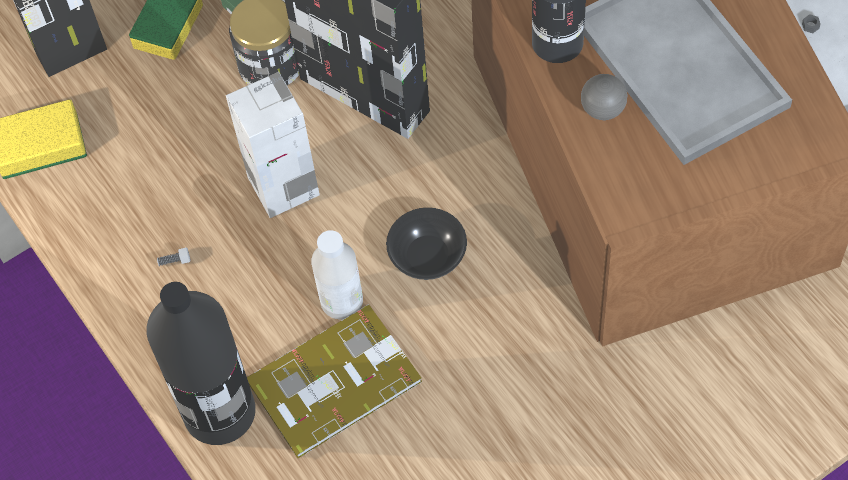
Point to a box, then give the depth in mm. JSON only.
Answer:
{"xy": [273, 144], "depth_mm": 2105}

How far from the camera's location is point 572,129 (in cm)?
198.7

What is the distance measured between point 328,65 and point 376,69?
0.317ft

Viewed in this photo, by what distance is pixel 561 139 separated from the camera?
6.502 ft

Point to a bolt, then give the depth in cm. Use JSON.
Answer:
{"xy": [175, 257], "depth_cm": 220.4}

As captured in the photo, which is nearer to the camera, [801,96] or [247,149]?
[801,96]

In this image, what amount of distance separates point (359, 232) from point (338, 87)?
0.201 metres

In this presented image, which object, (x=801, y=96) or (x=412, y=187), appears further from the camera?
(x=412, y=187)

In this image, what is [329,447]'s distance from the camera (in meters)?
2.086

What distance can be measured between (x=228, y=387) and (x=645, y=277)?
1.601ft

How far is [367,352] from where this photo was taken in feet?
6.989

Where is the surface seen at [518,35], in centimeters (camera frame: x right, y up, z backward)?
(11.0, 23.8, -205.2)

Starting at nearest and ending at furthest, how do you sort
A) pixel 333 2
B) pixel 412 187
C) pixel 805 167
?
pixel 805 167, pixel 333 2, pixel 412 187

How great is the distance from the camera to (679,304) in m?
2.100

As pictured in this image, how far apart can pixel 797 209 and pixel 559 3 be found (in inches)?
14.06

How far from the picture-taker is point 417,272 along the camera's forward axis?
218.4 centimetres

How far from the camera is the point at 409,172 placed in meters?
2.261

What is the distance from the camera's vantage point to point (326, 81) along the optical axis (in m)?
2.295

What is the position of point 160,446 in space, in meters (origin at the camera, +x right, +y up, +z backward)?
(-0.426, -0.334, -2.848)
